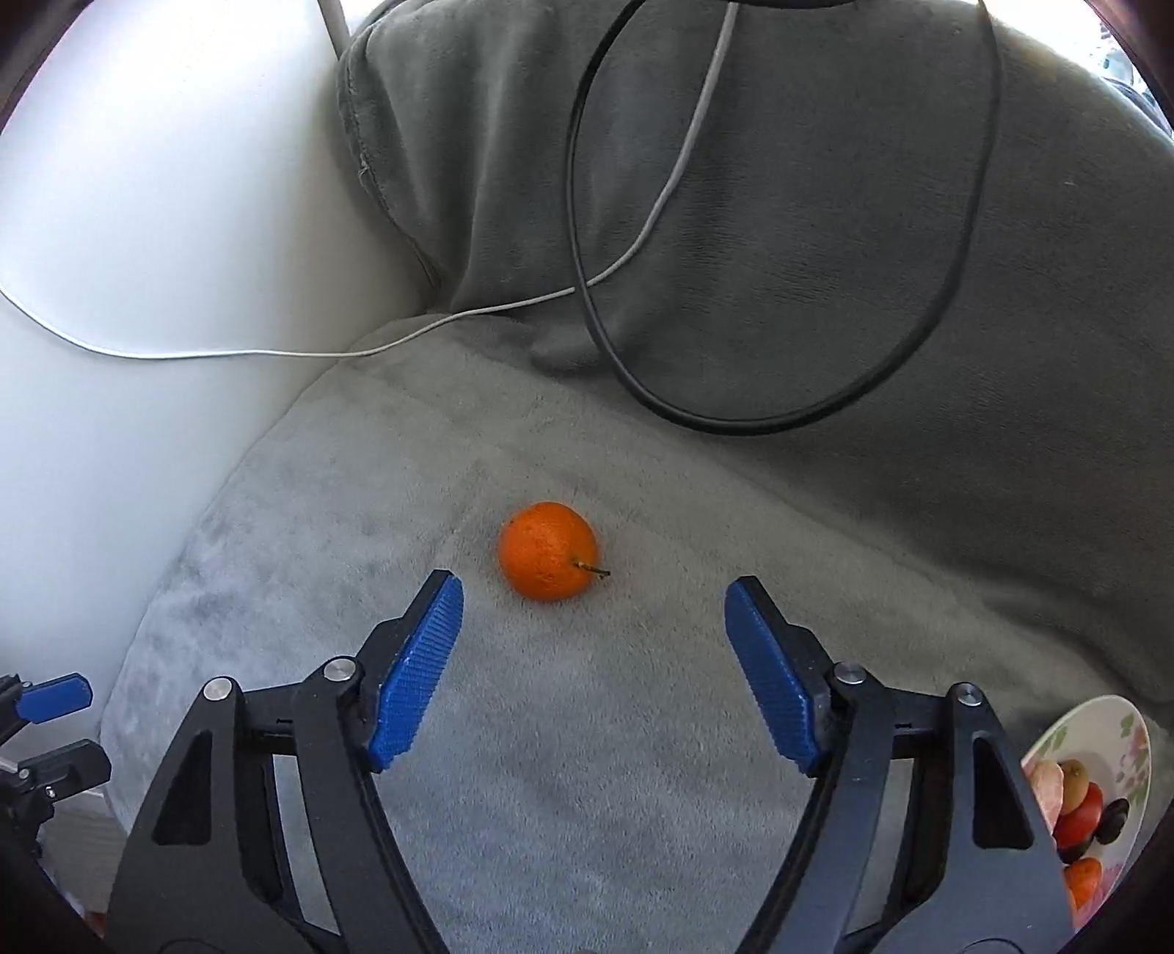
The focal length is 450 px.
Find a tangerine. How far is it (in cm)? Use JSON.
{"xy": [548, 551], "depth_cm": 15.2}
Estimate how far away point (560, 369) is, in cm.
24.8
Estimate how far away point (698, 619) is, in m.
0.157
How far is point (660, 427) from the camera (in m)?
0.215
